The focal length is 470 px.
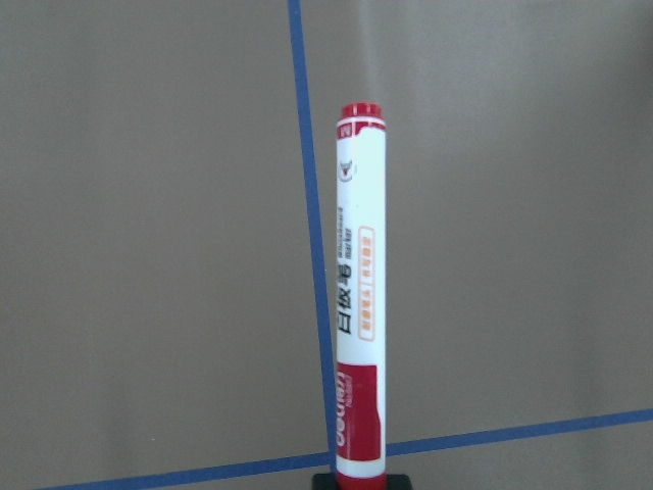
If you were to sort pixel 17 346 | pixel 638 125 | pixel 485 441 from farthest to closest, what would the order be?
1. pixel 638 125
2. pixel 485 441
3. pixel 17 346

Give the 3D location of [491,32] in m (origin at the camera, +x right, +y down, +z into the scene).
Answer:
(0.139, -0.181, 0.399)

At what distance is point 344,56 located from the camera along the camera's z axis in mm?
385

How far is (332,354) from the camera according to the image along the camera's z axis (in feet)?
1.238

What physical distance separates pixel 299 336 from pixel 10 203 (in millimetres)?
240

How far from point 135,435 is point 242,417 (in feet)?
0.265

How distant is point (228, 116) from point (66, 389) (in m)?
0.241

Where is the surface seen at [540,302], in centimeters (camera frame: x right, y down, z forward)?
(18.0, 4.7, 39.8)

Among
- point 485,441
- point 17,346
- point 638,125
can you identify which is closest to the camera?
point 17,346

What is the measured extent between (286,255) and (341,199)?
0.243 m

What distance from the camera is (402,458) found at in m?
0.381

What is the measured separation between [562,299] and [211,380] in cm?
29.6

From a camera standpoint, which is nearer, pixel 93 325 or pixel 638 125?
pixel 93 325

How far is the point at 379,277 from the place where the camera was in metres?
0.132

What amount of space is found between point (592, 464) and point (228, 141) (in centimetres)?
40.5

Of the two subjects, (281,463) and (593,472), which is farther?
(593,472)

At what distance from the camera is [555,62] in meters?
0.405

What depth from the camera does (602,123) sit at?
1.342ft

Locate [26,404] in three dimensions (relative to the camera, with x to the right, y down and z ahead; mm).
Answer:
(-223, 117, 351)

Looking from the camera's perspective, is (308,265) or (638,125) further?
(638,125)

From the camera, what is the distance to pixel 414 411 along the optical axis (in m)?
0.383

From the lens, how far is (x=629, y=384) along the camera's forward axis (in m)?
0.406

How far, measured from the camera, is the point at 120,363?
0.359 metres
